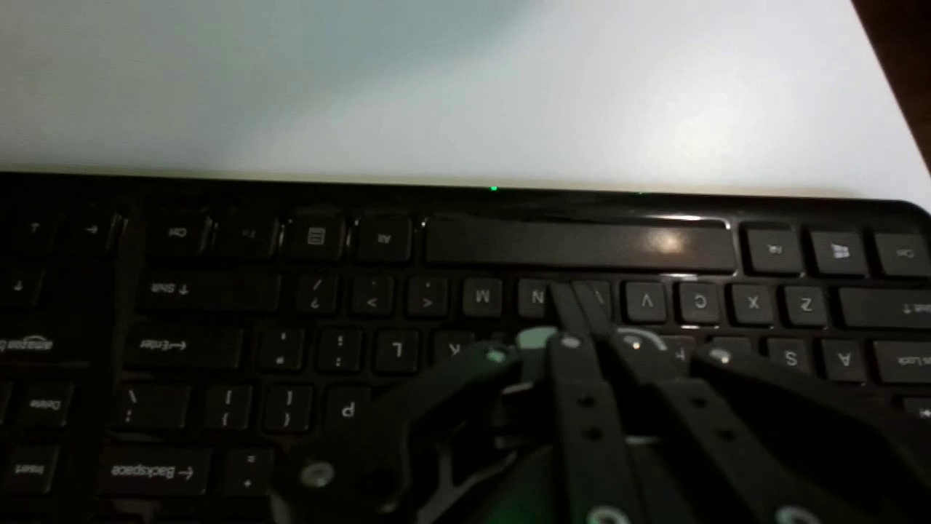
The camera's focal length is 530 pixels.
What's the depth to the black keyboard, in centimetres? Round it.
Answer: 18
